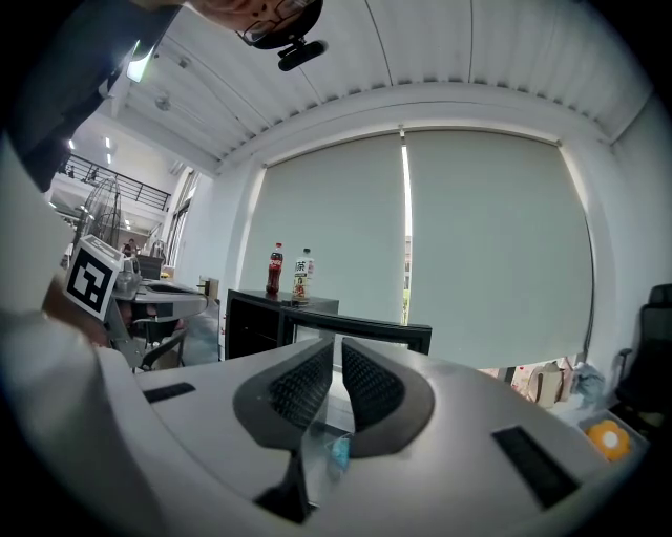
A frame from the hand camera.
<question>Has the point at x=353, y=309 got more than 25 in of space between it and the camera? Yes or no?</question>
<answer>Yes.</answer>
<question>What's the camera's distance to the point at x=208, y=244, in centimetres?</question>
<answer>That's 185.0 cm.</answer>
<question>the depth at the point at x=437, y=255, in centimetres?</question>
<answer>The depth is 99.2 cm.</answer>
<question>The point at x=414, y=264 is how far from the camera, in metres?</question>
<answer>Estimated at 1.046 m.</answer>
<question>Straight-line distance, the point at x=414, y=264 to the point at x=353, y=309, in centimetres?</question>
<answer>Roughly 55.2 cm in a straight line.</answer>
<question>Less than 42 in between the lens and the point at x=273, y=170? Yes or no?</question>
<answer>No.</answer>
